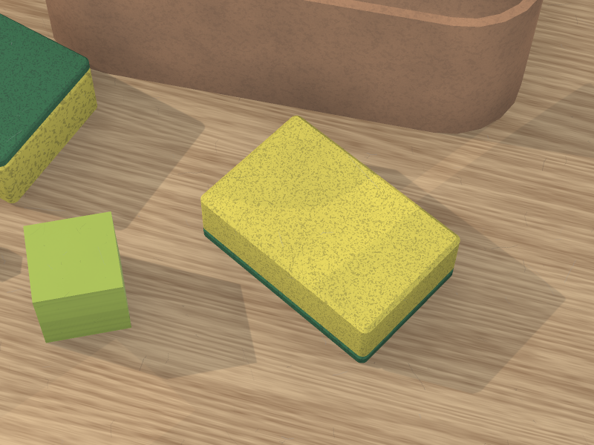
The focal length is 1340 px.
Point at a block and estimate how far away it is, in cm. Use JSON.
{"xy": [76, 277], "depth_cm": 59.9}
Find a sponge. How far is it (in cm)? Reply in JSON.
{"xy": [329, 237], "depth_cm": 61.8}
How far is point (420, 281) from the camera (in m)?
0.609
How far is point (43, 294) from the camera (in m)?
0.594
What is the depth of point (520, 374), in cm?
62.1
